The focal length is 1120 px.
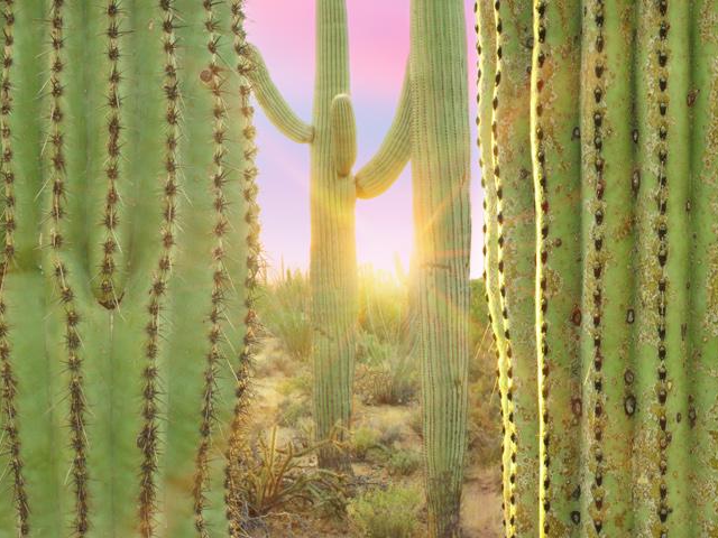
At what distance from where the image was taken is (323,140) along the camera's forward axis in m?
9.31

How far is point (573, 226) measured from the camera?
208 cm

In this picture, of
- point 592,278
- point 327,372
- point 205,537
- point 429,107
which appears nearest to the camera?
point 592,278

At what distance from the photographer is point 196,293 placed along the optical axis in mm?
2356

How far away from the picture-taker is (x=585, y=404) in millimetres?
2072

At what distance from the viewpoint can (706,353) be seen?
6.68ft

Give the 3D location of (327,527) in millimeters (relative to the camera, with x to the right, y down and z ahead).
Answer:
(-247, 1961, 8479)

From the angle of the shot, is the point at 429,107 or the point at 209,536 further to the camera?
the point at 429,107

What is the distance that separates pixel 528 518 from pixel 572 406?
0.33 m

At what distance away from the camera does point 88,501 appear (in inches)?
90.7

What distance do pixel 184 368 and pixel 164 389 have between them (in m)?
0.07

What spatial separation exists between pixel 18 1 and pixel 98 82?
9.6 inches

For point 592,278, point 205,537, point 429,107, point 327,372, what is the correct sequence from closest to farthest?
point 592,278 → point 205,537 → point 429,107 → point 327,372

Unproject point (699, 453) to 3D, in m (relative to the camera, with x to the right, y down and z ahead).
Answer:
(0.61, 0.33, 2.07)

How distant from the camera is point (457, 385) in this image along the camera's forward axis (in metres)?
7.49

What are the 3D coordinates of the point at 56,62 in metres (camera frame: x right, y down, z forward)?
(-0.62, -0.43, 2.26)

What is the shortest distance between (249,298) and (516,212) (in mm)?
634

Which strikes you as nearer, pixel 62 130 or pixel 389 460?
pixel 62 130

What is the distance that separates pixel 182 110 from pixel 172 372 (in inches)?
21.9

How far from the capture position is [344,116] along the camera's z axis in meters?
9.06

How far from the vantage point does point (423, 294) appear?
7.64 meters

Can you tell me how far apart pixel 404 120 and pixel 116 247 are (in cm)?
660

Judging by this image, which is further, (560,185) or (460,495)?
(460,495)
